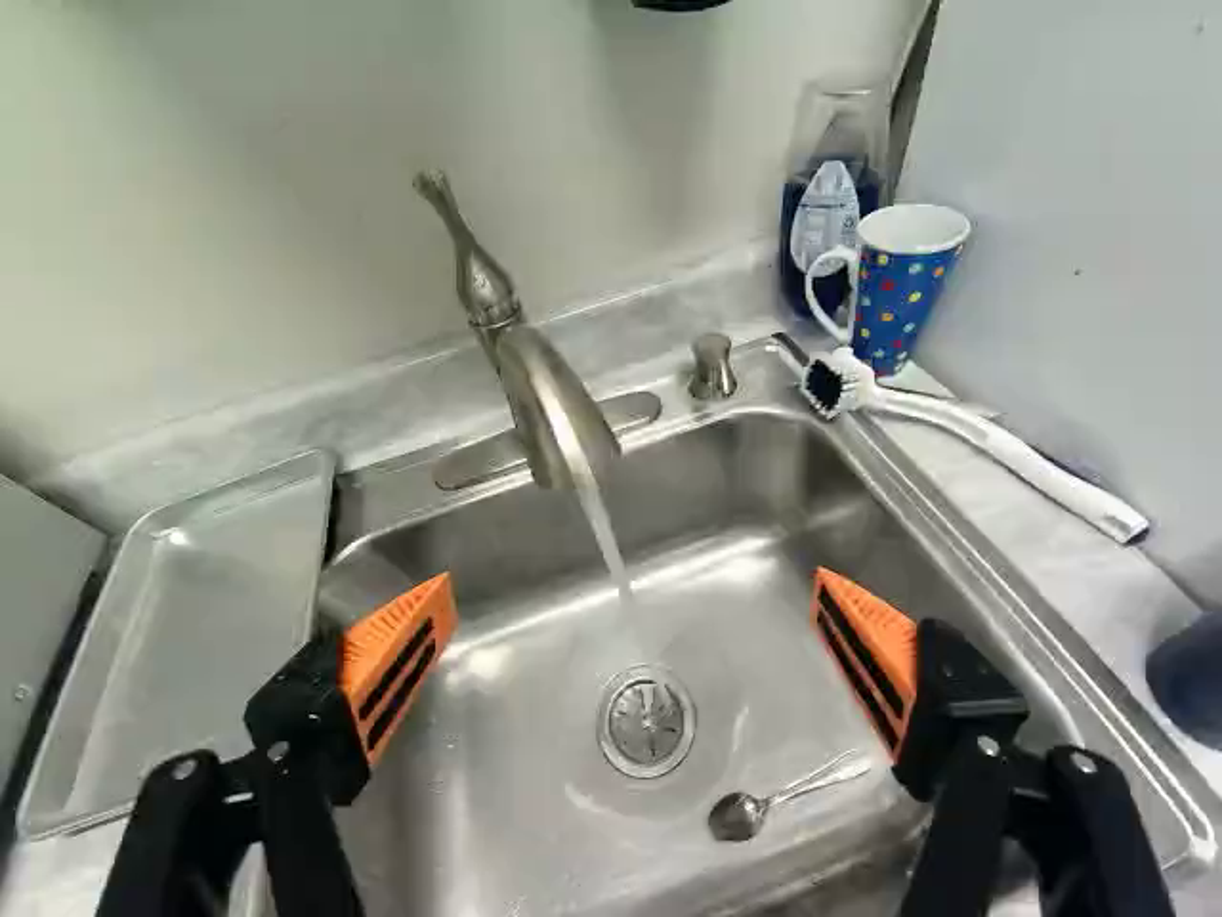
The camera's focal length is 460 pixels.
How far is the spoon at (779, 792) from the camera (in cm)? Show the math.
Actual size ~ 16.4 cm
Edges: (711, 831), (856, 750)
Apparent size = sqrt((856 - 711)**2 + (831 - 750)**2) = 166 px
Distance from the camera = focal length * actual size / apparent size = 460 * 16.4 / 166 = 45.4 cm
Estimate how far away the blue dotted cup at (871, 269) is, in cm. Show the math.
Actual size ~ 10.4 cm
Edges: (830, 249), (934, 301)
Apparent size = sqrt((934 - 830)**2 + (301 - 249)**2) = 116 px
Distance from the camera = focal length * actual size / apparent size = 460 * 10.4 / 116 = 41.2 cm
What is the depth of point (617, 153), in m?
0.416
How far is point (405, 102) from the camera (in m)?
0.347
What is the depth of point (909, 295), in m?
0.401
